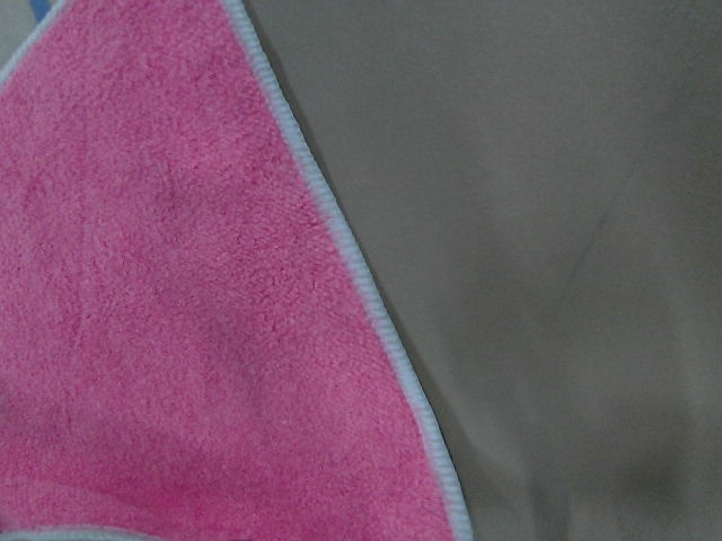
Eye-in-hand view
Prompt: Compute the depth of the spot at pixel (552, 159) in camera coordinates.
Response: roughly 0.138 meters

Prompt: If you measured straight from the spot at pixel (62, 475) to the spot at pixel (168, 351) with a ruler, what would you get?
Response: roughly 0.110 meters

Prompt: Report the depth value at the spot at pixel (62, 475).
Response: roughly 0.256 meters

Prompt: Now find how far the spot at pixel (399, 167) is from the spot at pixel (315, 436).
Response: roughly 0.099 meters

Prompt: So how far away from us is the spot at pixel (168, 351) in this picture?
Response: roughly 0.208 meters

